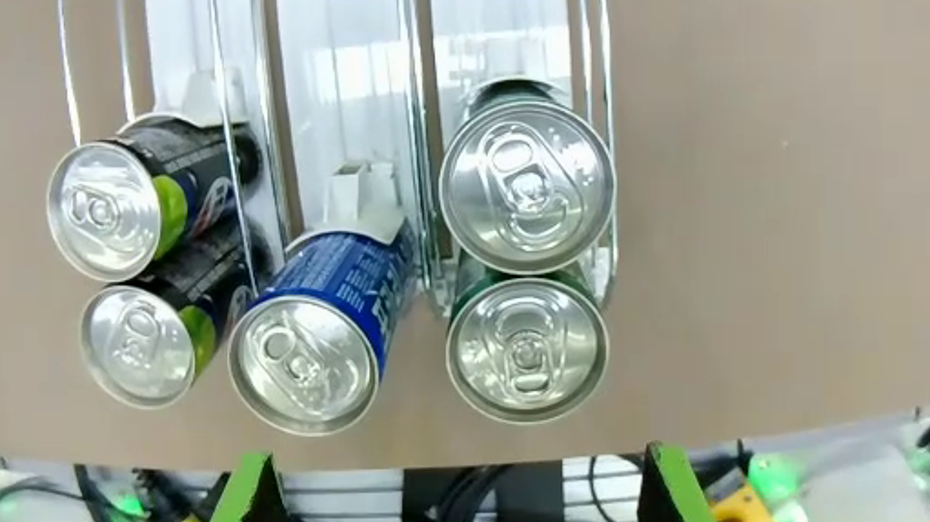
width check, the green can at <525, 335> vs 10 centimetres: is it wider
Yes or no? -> No
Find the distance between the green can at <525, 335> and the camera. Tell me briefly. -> Maybe 20.3 centimetres.
